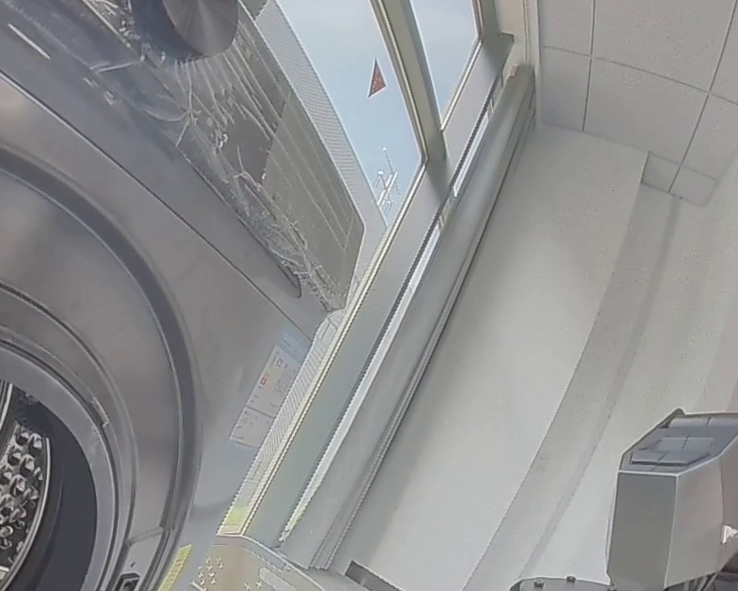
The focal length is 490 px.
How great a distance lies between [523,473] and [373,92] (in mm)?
1770

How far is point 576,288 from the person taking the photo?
2.549 meters

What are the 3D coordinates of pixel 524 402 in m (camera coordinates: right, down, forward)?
(0.769, 0.483, 2.398)

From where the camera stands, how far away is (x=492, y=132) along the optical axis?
2.547m

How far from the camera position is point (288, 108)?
0.324m

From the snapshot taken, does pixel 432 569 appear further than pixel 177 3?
Yes

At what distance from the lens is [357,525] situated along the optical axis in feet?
7.409

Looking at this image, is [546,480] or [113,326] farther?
[546,480]

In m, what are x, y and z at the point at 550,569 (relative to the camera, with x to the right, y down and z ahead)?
(0.999, 1.296, 2.244)

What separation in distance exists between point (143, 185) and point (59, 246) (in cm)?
5.0

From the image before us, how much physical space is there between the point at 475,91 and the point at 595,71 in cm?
60.1

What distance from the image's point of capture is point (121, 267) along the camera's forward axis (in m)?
0.229

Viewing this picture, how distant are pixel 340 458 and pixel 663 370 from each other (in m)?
1.714

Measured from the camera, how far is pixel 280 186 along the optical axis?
322mm

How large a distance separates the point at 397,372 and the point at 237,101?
2.028m

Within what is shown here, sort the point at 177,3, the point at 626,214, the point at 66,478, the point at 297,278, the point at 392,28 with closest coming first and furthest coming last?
the point at 177,3, the point at 66,478, the point at 297,278, the point at 392,28, the point at 626,214

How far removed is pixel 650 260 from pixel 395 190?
142.9 cm

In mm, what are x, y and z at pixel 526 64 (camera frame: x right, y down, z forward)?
(843, -1212, 2611)

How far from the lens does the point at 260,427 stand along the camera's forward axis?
1.352 feet

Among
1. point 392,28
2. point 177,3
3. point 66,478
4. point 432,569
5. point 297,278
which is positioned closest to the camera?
point 177,3

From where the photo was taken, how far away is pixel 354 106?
1700 mm

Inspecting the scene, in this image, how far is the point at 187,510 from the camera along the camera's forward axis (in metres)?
0.340

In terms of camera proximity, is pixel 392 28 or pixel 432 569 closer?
pixel 392 28
